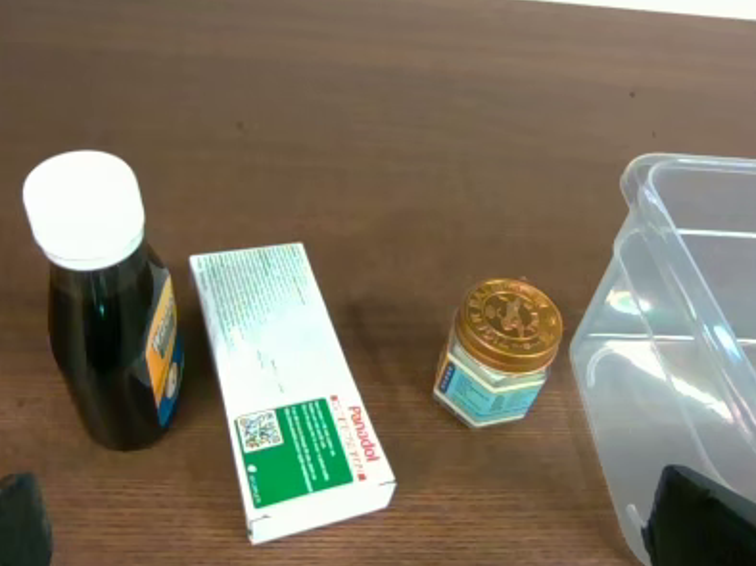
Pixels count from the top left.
Prompt: Determine the axial distance between the fingertips and the white-and-green box located at <290, 392>. Measure in mm.
Response: 116

Prompt: How do I reposition the tool tip sideways and up or down so it's aimed at the white cap located at <87, 210>, in mm? Use signs: + is right and up.
Response: (-73, 15)

Prompt: Compute the depth of the small gold-lidded jar located at <499, 352> in camera coordinates. Measure in mm.
Response: 227

Prompt: What is the depth value of the white cap located at <87, 210>, in mm?
Response: 171

